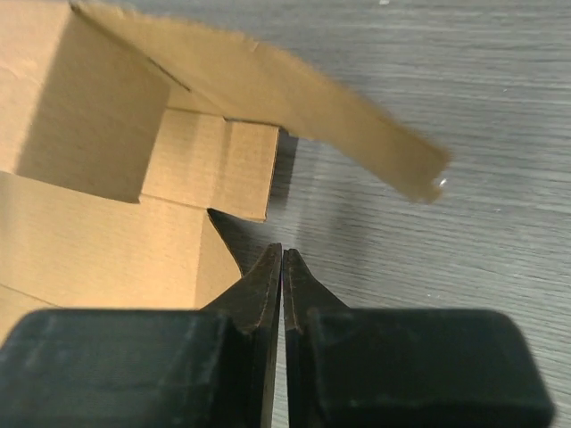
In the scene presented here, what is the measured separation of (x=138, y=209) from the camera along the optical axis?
21.5 cm

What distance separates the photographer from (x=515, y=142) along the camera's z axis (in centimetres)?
15.2

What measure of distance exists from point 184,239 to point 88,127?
10.7 cm

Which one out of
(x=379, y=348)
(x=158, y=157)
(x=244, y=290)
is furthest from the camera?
(x=158, y=157)

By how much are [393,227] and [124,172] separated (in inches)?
4.74

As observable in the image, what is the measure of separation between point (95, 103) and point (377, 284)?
0.141m

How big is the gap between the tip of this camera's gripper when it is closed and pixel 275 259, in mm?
24

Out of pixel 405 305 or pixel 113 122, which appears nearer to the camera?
pixel 113 122

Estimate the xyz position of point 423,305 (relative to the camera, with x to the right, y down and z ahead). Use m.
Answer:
(0.065, 0.044, 0.167)

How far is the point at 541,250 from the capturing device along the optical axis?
151 millimetres

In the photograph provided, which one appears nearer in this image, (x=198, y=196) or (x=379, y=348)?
(x=379, y=348)

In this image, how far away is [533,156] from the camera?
0.494 feet

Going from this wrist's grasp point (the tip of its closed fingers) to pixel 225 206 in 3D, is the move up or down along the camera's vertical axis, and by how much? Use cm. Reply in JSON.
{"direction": "up", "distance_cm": 2.2}

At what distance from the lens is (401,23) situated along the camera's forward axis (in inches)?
6.44

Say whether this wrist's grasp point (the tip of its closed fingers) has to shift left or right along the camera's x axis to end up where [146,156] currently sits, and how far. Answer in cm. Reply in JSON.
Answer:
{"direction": "left", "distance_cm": 4.9}

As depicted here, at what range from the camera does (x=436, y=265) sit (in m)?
0.164

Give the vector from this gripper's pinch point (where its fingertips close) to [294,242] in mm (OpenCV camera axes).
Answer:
(7, -3, 34)

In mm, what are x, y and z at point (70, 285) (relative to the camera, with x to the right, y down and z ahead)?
(-147, 49, 235)

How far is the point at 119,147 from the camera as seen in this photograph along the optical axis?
0.389 feet

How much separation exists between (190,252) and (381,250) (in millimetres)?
109

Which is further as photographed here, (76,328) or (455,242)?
(455,242)

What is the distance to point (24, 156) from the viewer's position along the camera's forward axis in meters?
0.092

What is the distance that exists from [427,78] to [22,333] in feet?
0.571

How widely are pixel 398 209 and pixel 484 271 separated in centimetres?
4.7

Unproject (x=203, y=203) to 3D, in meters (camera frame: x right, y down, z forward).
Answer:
(-0.046, -0.005, 0.195)

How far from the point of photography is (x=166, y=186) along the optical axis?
20.4 cm

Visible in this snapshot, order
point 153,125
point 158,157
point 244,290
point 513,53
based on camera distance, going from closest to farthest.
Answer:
point 244,290 < point 153,125 < point 513,53 < point 158,157
